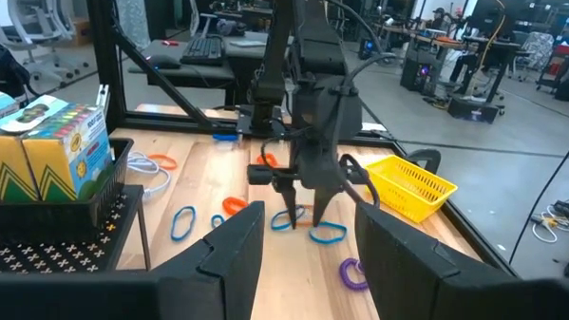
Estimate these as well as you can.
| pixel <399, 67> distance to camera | 603 centimeters. |
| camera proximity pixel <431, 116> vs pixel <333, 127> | Pixel <333, 127>. |
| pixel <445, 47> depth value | 442 centimeters. |
